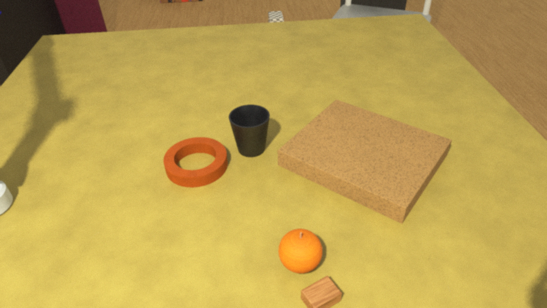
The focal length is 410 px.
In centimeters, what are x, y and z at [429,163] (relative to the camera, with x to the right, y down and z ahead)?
(26.3, 1.6, 69.3)

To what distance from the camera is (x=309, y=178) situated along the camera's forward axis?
2.353ft

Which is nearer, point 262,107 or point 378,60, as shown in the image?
point 262,107

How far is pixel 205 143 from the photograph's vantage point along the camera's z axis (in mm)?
768

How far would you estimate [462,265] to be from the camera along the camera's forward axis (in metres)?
0.579

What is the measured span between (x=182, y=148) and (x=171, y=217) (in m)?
0.153

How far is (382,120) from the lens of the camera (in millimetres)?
791

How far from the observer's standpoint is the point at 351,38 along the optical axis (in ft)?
3.823

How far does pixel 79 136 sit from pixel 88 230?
0.266m

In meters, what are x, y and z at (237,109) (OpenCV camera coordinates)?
(-0.066, -0.083, 0.765)

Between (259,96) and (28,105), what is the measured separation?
523 millimetres

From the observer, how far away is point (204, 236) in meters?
0.629

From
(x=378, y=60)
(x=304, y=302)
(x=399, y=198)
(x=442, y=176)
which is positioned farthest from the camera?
(x=378, y=60)

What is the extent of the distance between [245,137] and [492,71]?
2247 millimetres

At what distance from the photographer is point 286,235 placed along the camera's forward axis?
22.24 inches

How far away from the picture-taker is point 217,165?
2.359ft

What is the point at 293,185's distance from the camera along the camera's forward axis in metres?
0.711

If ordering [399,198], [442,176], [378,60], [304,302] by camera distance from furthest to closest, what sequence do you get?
[378,60]
[442,176]
[399,198]
[304,302]

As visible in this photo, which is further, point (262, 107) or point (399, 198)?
point (262, 107)

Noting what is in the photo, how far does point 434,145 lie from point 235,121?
362mm

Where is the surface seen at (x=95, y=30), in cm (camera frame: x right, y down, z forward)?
(-114.6, -79.6, 264.6)

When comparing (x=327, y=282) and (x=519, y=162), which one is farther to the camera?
(x=519, y=162)

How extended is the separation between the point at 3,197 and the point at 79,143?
0.602ft
